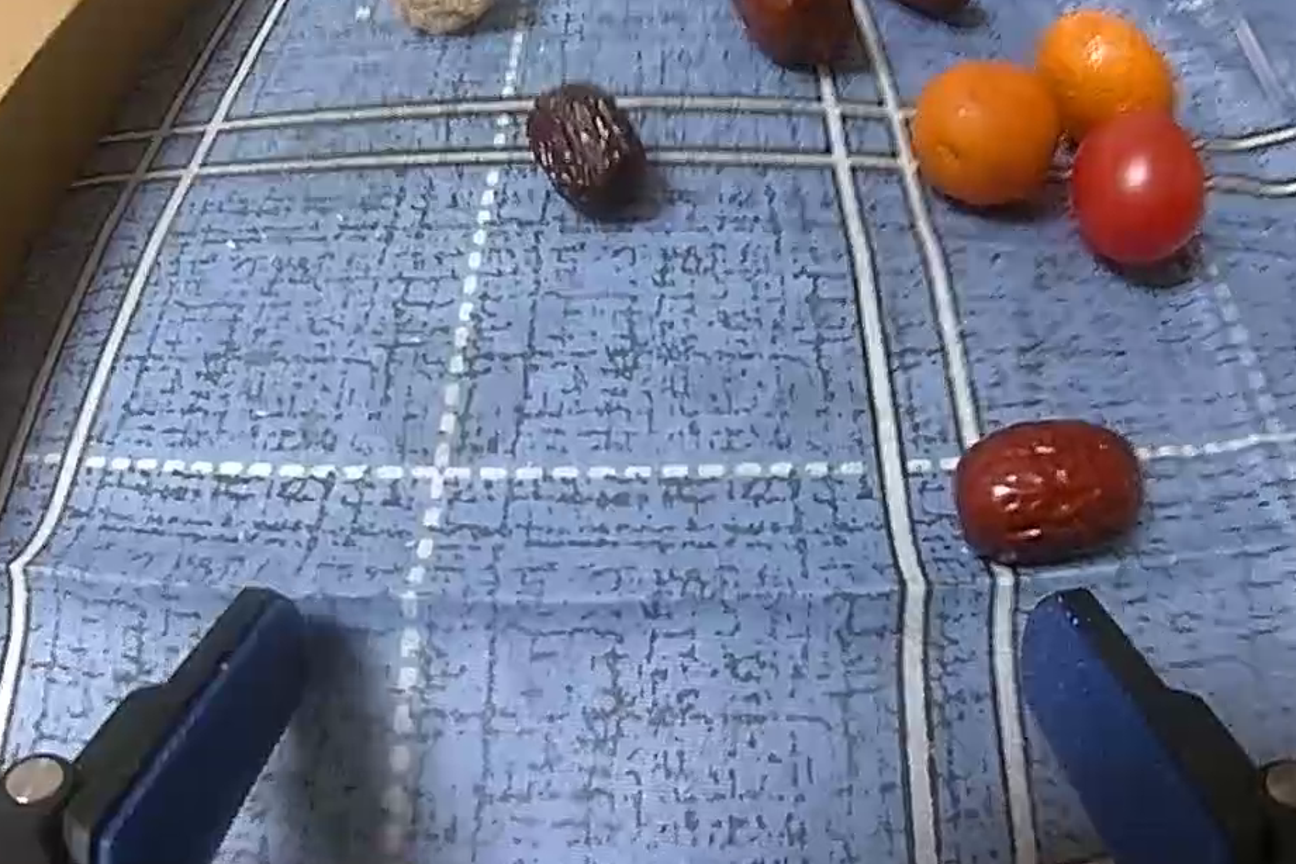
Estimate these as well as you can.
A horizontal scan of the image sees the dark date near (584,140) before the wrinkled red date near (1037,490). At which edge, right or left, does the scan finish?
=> right
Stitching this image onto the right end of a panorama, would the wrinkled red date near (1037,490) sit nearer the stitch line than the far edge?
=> no
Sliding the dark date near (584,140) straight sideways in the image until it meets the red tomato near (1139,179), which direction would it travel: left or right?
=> right
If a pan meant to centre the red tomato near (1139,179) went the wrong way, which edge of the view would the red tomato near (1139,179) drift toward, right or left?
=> right
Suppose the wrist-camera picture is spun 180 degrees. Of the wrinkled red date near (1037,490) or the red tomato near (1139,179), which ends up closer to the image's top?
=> the wrinkled red date
